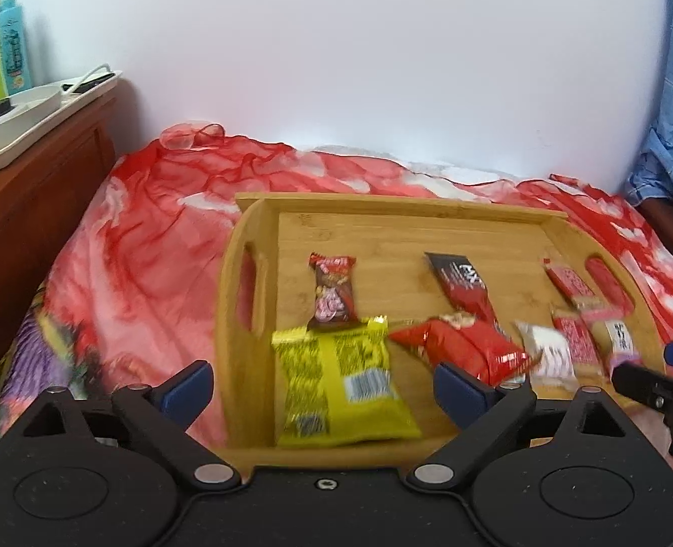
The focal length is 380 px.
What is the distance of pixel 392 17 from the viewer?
0.449 m

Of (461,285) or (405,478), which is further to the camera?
(461,285)

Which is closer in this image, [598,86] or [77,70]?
[77,70]

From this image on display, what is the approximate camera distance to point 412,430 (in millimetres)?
188

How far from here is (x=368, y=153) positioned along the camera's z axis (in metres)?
0.556

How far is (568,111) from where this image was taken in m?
0.540

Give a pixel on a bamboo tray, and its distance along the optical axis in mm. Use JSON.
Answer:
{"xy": [409, 206], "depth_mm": 372}

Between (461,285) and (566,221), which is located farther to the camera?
(566,221)

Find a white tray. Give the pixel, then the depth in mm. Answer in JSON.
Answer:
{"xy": [27, 118], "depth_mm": 265}

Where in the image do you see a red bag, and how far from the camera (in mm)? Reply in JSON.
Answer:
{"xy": [465, 344], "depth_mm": 208}

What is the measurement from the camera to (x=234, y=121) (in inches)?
21.53

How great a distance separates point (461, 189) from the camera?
0.472m

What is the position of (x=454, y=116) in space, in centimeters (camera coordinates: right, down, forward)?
(19.5, -25.7, 55.7)

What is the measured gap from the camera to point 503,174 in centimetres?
58.6

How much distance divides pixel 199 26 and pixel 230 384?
1.668 ft

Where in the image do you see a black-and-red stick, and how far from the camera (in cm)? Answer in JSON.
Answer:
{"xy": [465, 287], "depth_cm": 27.8}

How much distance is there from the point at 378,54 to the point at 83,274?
19.03 inches

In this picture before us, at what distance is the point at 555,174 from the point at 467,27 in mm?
336

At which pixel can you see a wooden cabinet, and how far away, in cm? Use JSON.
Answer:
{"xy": [12, 199], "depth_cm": 25.0}

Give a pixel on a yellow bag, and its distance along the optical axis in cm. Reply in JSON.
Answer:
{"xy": [341, 385], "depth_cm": 20.8}

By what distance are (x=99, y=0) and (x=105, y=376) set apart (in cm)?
55.4

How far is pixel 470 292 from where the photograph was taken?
10.77 inches

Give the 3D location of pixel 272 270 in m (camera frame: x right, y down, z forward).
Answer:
(-0.051, -0.002, 0.294)
